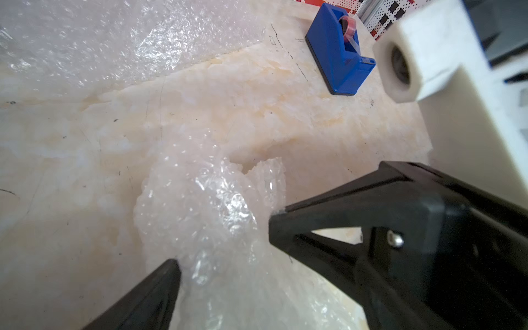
lateral correction for the bubble wrap at (83, 47):
left
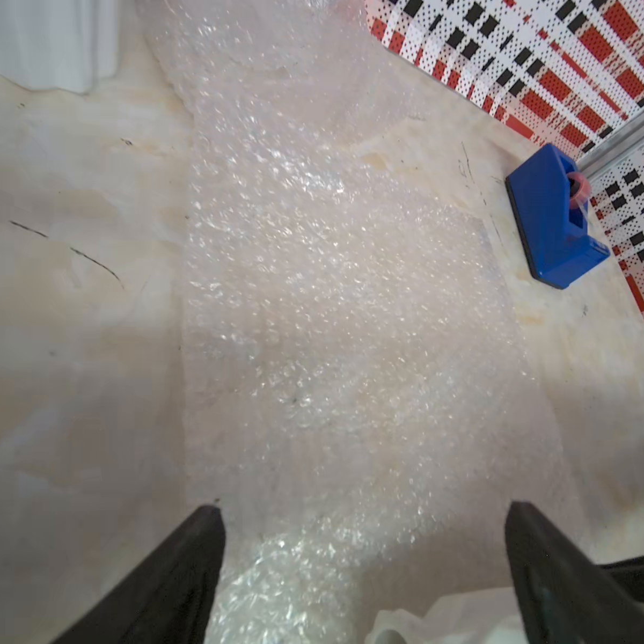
lateral correction for the blue dispenser at (563, 251):
right
